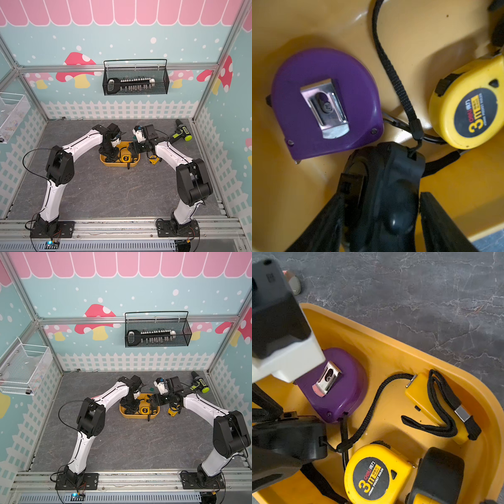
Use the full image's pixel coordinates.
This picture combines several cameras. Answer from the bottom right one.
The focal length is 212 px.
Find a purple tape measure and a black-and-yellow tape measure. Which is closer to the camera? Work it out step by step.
Purple tape measure: at (335, 386), depth ≈ 22.2 cm
Black-and-yellow tape measure: at (433, 494), depth ≈ 14.5 cm
Depths: 14.5 < 22.2
Closer: black-and-yellow tape measure
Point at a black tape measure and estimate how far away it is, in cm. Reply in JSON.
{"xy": [287, 435], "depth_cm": 20.0}
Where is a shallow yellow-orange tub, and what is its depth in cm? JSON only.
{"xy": [499, 419], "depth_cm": 13.8}
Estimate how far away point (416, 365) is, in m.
0.179
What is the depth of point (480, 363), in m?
0.209
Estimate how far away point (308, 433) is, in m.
0.207
